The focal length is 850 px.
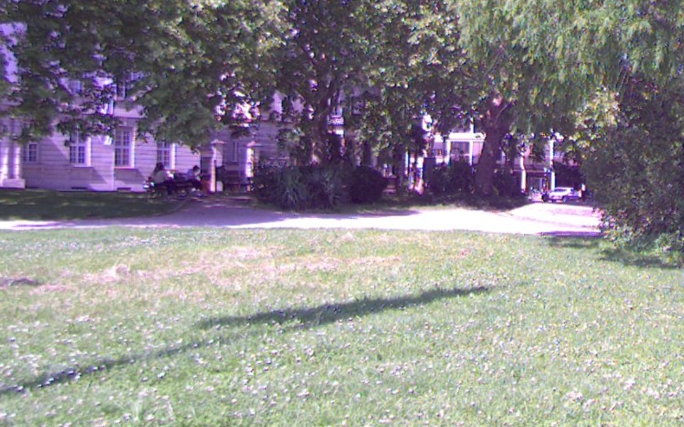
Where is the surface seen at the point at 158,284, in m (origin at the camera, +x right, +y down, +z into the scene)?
(-1.68, 0.65, 8.65)

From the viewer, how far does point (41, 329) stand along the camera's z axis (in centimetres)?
649

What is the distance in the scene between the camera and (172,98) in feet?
77.7

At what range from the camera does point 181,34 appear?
910 inches

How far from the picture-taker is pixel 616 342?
20.3 ft

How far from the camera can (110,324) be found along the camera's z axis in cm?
674

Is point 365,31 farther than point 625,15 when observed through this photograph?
Yes

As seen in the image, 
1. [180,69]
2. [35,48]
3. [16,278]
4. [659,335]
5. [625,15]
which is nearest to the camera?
[659,335]

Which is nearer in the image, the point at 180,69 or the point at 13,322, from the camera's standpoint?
the point at 13,322

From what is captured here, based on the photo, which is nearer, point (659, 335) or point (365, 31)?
point (659, 335)

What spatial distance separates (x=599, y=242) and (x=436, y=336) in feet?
31.6

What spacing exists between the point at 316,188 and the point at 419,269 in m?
20.5

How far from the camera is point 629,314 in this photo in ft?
25.2

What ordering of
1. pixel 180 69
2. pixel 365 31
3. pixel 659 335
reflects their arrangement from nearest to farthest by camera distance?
pixel 659 335
pixel 180 69
pixel 365 31

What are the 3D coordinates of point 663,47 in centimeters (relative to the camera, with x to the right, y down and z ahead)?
(379, -191, 956)

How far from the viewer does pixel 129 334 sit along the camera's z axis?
641 centimetres

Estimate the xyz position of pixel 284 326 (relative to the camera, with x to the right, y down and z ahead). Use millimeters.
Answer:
(-406, 828, 6760)

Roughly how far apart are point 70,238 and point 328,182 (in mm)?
17118

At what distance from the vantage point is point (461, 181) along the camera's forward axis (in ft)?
140

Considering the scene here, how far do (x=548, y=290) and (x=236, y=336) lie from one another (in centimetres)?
393

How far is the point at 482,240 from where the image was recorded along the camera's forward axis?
15273 millimetres

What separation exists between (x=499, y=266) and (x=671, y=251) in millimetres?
3608

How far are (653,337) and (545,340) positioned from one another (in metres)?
0.85
